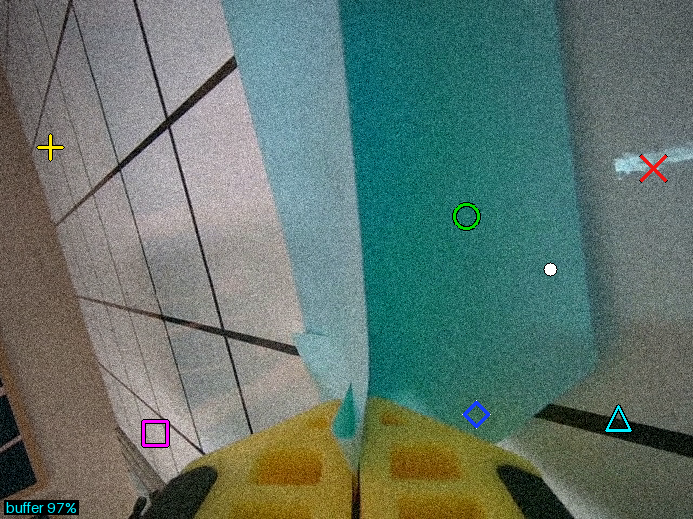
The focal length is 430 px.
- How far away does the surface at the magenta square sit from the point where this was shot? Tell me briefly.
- Approximately 0.416 m.
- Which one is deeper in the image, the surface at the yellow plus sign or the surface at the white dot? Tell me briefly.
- The surface at the yellow plus sign, I'd say.
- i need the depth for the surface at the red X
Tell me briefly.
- 0.062 m, roughly.
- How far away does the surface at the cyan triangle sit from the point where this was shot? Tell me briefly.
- Maybe 0.075 m.
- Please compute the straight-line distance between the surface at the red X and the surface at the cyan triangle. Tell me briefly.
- Around 0.044 m.
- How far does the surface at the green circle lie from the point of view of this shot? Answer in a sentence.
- It's roughly 0.085 m from the lens.
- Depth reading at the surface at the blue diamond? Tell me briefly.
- Around 0.095 m.
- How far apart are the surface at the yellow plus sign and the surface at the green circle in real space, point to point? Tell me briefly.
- Roughly 0.506 m in a straight line.
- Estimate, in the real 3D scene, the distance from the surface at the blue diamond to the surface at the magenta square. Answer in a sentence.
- My estimate is 0.410 m.
